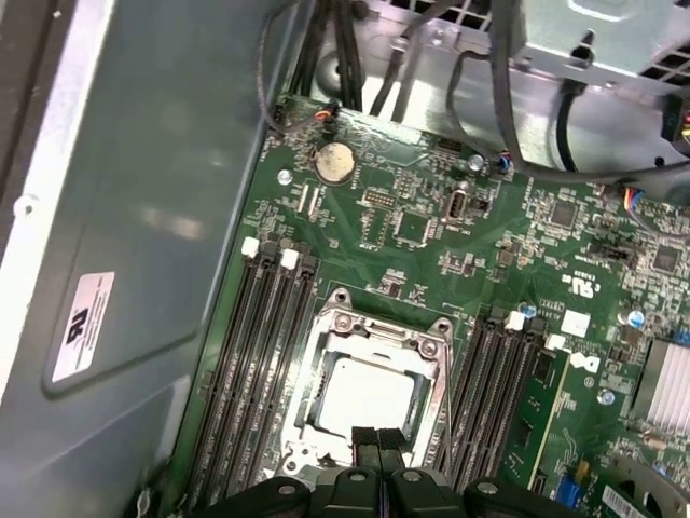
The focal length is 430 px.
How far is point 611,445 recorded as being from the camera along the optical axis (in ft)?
0.730

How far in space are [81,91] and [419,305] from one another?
179mm

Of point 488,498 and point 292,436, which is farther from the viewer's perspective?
point 292,436

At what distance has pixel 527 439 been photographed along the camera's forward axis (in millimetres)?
202

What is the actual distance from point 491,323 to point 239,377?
0.133 m

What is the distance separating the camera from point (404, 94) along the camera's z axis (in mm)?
240

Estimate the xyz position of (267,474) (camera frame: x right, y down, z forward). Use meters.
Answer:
(-0.041, 0.112, 0.227)

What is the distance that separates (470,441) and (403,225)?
11.9cm

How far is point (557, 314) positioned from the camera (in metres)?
0.223

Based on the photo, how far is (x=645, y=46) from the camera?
0.141 m

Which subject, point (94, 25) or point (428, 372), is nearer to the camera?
point (94, 25)

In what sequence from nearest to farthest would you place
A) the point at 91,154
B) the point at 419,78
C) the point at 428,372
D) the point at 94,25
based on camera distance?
the point at 94,25 → the point at 91,154 → the point at 428,372 → the point at 419,78

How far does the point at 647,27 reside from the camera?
0.462 ft

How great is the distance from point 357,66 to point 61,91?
0.602ft

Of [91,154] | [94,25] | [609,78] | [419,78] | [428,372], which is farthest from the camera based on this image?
[419,78]

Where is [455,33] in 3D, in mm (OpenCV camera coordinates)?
(61, -128, 234)

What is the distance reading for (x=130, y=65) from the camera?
10.6cm

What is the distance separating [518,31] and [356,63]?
0.353 feet

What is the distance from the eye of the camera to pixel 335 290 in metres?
0.225

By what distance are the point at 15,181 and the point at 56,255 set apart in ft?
0.085

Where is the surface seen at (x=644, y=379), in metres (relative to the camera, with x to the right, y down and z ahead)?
(0.155, 0.059, 0.219)

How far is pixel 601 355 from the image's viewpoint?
223 mm

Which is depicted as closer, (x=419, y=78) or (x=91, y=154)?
(x=91, y=154)
